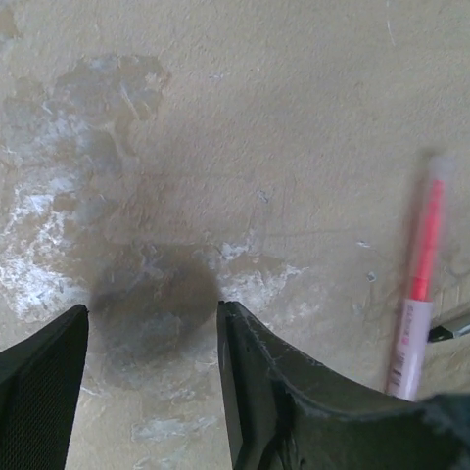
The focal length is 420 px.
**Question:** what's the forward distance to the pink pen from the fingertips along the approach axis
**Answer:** About 0.6 centimeters.

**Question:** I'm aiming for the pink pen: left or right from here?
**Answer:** Right.

